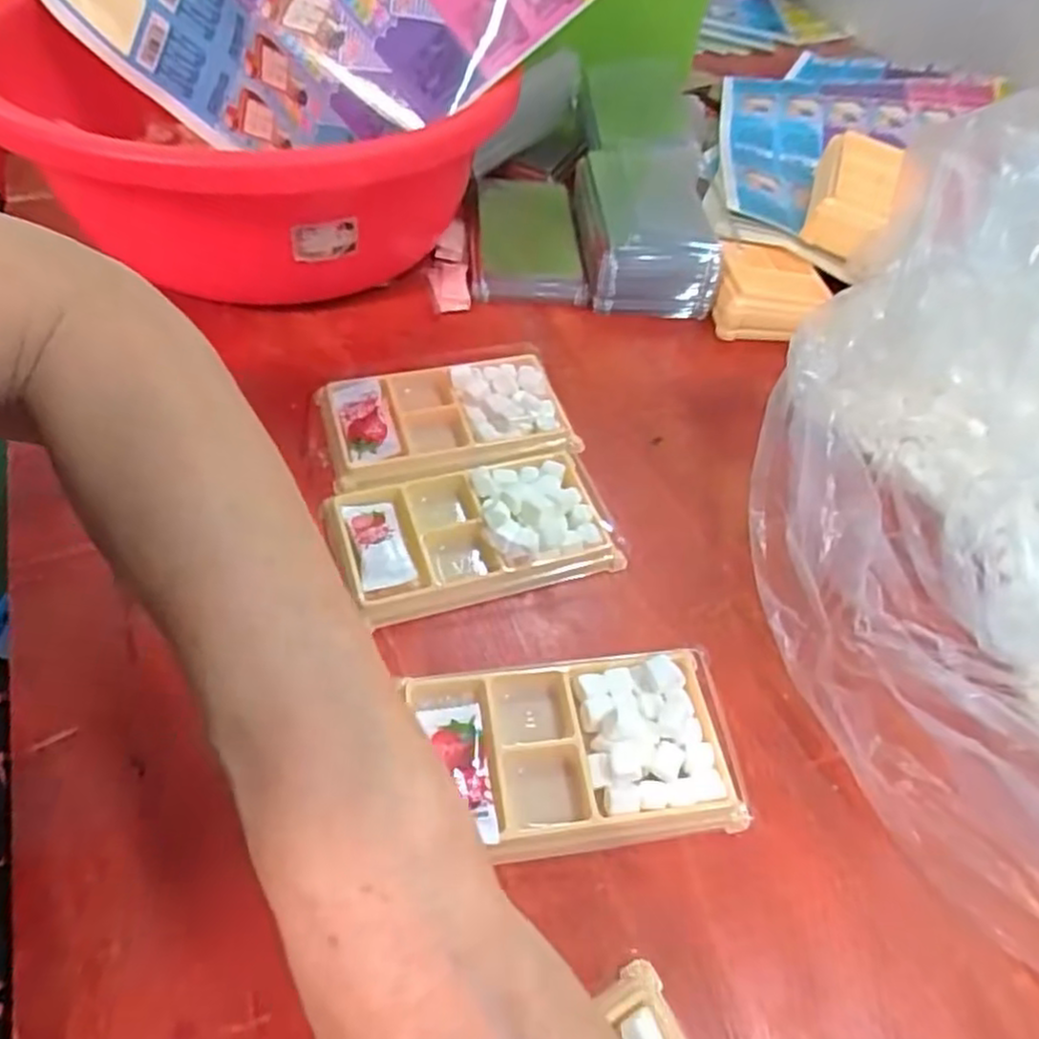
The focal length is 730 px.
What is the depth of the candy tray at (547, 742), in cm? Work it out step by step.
Endpoints: (401, 682), (749, 822)
Real span ≈ 15.5 cm
Span in the image = sqrt((749 - 401)^2 + (822 - 682)^2) = 375 px
Depth = focal length * real span / span in the image = 730 * 15.5 / 375 = 30.2 cm
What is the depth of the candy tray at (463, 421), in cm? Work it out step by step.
Endpoints: (315, 444), (560, 402)
Real span ≈ 14.0 cm
Span in the image = sqrt((560 - 315)^2 + (444 - 402)^2) = 249 px
Depth = focal length * real span / span in the image = 730 * 14.0 / 249 = 41.0 cm
